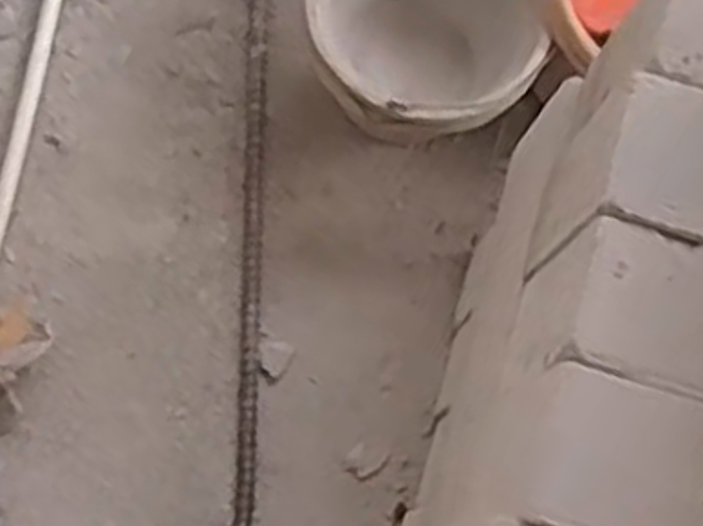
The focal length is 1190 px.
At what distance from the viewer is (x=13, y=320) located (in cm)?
125.4

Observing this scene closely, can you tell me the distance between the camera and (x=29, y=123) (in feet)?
4.416

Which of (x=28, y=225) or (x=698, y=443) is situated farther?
(x=28, y=225)

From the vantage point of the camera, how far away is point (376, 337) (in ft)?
4.360

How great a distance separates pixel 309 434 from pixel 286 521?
95 mm

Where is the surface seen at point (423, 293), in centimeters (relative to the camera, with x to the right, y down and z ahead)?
(8.0, 3.4, 134.1)

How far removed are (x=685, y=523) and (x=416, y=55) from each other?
826mm

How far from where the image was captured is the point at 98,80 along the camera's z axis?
137.0 centimetres

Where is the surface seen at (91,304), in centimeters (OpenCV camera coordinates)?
(-28.9, 4.6, 131.2)

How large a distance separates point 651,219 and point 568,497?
7.02 inches

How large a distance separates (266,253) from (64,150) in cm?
26.1

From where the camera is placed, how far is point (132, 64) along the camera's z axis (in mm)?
1383

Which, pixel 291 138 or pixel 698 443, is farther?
pixel 291 138

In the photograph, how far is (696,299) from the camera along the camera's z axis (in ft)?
2.454

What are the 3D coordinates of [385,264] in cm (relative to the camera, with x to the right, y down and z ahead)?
(3.8, 0.2, 134.2)

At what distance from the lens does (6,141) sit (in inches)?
52.69

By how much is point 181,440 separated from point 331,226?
11.30 inches

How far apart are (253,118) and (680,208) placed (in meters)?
0.709

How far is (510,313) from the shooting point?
0.950 m

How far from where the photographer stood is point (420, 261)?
1347mm

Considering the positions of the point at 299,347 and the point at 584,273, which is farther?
the point at 299,347
